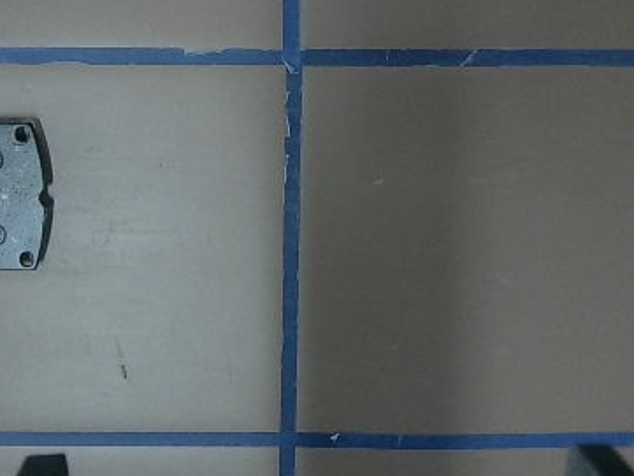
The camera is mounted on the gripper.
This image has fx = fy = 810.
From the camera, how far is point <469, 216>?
19.7 inches.
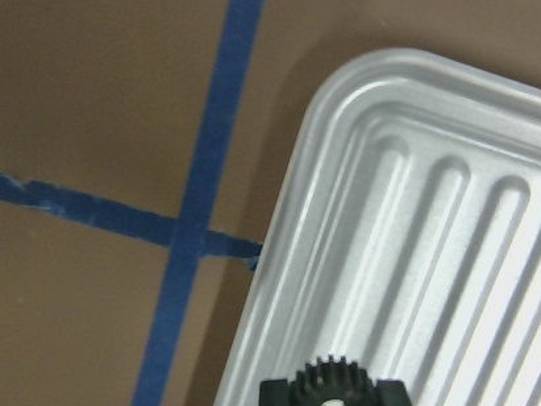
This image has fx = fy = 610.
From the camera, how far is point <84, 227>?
8.1 inches.
